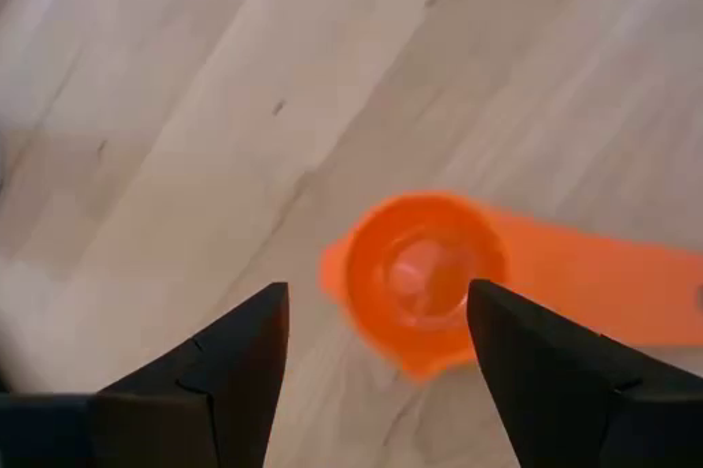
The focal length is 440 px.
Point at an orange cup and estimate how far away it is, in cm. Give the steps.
Location: (647, 292)
Edge pixels: (331, 296), (697, 253)
Size in pixels = sqrt((697 - 331)^2 + (296 - 253)^2) = 369 px
True size ≈ 12.2 cm
Distance = focal length * true size / size in pixels = 440 * 12.2 / 369 = 14.5 cm
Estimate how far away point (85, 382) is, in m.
0.239
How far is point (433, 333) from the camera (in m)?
0.164
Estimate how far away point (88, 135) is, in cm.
26.2
